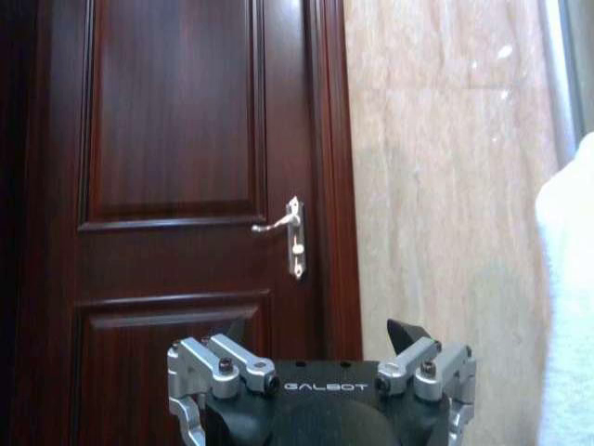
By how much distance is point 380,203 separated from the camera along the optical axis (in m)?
0.672

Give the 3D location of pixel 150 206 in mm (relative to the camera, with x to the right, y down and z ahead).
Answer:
(-364, -36, 723)

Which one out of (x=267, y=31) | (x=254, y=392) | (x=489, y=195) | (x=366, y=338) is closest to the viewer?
(x=254, y=392)

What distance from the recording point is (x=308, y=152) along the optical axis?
2.513 feet

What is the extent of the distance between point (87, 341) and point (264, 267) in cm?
42.0

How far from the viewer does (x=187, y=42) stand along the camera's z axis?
776 millimetres

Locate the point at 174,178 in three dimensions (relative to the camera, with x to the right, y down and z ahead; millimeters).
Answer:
(-311, -87, 736)

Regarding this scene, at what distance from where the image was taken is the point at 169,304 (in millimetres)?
704

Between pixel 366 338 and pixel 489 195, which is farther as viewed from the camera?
pixel 489 195

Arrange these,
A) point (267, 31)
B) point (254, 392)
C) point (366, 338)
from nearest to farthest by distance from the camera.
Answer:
1. point (254, 392)
2. point (366, 338)
3. point (267, 31)

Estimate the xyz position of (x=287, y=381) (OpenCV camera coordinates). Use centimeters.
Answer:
(-0.7, 5.1, 13.3)

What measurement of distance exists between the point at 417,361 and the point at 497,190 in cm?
69.2

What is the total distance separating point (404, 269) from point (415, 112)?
0.276 metres

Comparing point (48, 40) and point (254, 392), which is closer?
point (254, 392)

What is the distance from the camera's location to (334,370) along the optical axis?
0.137 meters

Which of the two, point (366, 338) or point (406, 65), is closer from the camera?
point (366, 338)

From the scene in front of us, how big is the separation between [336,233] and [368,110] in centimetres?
23.3

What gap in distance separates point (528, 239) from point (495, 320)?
0.164 meters

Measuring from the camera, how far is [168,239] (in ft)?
2.358

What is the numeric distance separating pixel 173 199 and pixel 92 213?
186mm

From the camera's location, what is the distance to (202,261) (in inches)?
28.37

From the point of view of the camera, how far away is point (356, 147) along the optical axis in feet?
2.242

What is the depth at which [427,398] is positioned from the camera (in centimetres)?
12.4
